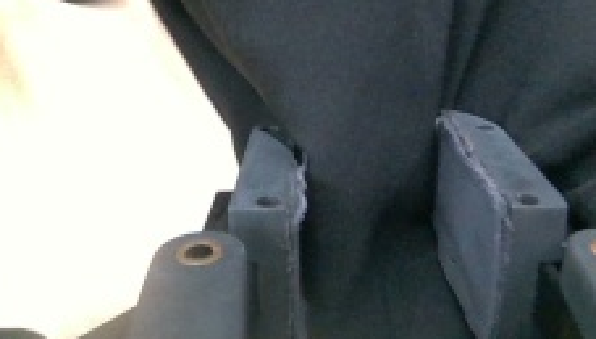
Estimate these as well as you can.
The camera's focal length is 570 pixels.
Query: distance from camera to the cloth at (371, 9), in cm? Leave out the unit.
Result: 10.2
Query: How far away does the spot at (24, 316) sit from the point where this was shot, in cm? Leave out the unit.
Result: 16.8
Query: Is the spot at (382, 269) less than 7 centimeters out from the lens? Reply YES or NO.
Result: NO
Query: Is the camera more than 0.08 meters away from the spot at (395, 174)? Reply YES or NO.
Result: YES
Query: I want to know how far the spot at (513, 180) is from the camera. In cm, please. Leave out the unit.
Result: 8.2
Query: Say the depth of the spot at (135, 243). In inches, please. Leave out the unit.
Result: 6.6
